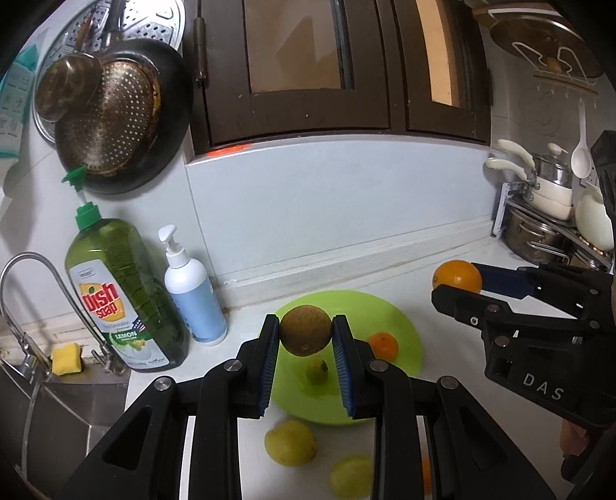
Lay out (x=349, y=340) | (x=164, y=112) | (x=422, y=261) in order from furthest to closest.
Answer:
(x=422, y=261)
(x=164, y=112)
(x=349, y=340)

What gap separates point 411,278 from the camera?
0.42 meters

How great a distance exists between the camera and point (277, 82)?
31.7 centimetres

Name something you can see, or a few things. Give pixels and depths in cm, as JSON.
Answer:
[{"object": "brown fruit", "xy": [305, 330], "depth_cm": 10.7}, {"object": "green plate", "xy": [400, 327], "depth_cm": 30.6}]

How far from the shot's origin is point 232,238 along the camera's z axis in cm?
35.2

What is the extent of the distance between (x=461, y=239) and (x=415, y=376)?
0.42 m

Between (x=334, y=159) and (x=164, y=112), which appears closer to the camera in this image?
(x=164, y=112)

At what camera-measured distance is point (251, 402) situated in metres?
0.06

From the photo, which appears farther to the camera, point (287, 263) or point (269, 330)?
point (287, 263)

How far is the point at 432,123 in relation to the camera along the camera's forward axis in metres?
0.41

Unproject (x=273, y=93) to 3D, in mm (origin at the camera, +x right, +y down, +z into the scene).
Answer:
(-52, -276, 315)

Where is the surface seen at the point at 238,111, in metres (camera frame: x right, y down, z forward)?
(-0.107, -0.241, 0.314)

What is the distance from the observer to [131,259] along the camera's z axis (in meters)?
0.22

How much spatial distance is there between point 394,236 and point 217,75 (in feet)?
1.44

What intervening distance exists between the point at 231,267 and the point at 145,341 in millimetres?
185

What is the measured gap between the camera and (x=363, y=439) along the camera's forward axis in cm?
19.5

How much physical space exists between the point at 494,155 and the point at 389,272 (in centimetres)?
43.6

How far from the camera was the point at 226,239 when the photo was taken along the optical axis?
0.35 m
